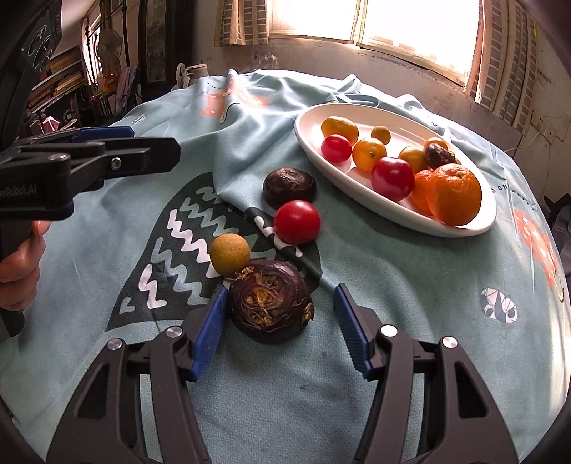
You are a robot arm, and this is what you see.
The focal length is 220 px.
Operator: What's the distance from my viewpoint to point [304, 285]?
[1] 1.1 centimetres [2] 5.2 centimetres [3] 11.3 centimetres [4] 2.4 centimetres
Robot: 3
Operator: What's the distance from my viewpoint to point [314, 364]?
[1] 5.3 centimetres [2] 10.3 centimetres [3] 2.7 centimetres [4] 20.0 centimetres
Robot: 2
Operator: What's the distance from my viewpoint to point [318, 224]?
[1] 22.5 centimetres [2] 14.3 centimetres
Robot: 2
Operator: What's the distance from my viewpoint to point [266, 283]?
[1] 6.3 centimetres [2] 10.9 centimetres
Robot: 2
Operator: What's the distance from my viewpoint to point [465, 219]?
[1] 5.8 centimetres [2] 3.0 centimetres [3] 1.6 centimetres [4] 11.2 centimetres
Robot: 4
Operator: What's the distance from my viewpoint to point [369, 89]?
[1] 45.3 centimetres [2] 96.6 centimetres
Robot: 1
